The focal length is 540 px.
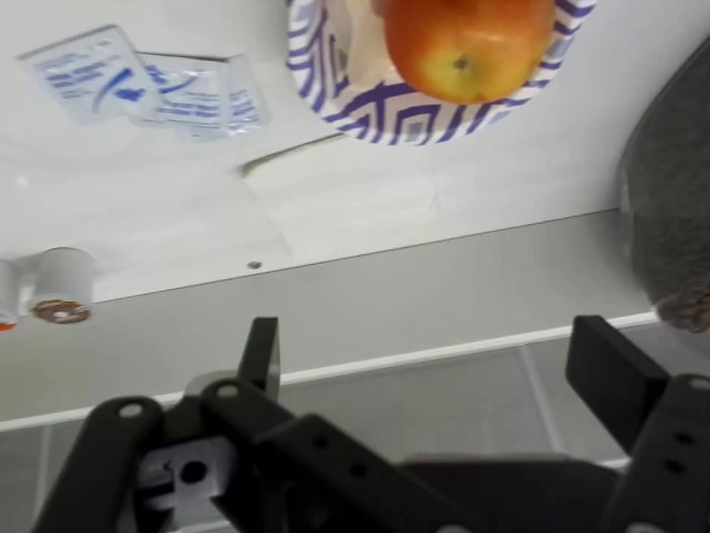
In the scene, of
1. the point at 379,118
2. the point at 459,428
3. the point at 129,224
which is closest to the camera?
the point at 379,118

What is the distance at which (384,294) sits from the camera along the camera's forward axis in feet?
1.573

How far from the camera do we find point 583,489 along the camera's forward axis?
0.091 m

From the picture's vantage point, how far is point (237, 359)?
470 mm

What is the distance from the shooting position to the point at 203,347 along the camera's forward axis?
476 mm

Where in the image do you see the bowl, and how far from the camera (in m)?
(413, 126), 0.315 m

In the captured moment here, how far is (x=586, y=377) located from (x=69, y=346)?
1.542 feet

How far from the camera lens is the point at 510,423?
1.707 ft

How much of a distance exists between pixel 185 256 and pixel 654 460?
1.348ft

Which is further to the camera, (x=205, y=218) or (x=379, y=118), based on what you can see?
(x=205, y=218)

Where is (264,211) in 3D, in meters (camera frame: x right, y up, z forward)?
(-0.070, 0.042, 0.413)

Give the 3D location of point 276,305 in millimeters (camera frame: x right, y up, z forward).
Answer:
(-71, -35, 483)

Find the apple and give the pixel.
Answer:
(469, 48)

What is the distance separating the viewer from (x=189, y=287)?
49.6cm

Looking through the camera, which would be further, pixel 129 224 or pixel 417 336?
pixel 417 336

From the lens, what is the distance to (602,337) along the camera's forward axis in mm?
147

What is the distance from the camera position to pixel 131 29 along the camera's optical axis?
26.8 centimetres

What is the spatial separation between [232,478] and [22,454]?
1.889 feet

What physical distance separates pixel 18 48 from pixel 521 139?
313 mm
